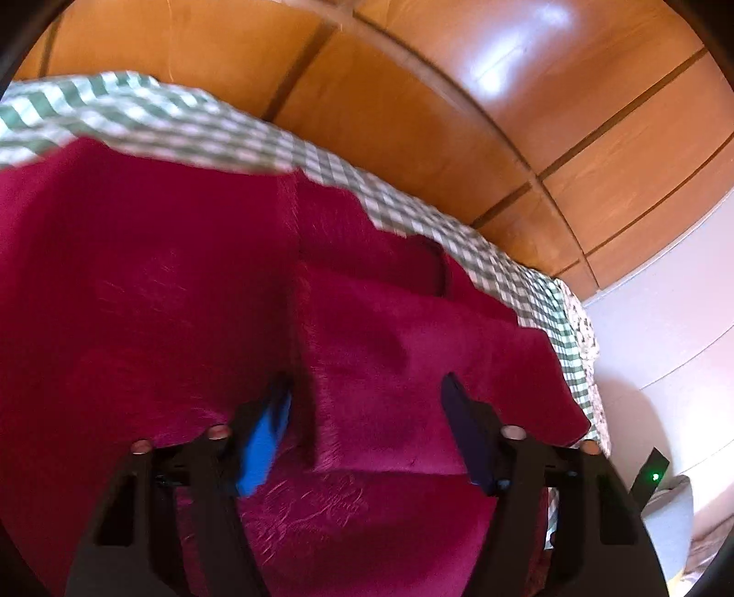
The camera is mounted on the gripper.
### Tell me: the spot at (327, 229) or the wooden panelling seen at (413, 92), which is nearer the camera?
the spot at (327, 229)

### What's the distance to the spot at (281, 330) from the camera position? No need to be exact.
approximately 11 centimetres

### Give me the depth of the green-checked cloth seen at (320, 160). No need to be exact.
approximately 24 centimetres

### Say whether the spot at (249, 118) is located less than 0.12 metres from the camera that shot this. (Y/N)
N

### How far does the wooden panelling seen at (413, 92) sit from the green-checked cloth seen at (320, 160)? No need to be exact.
approximately 15 centimetres

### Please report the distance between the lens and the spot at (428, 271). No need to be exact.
approximately 20 centimetres

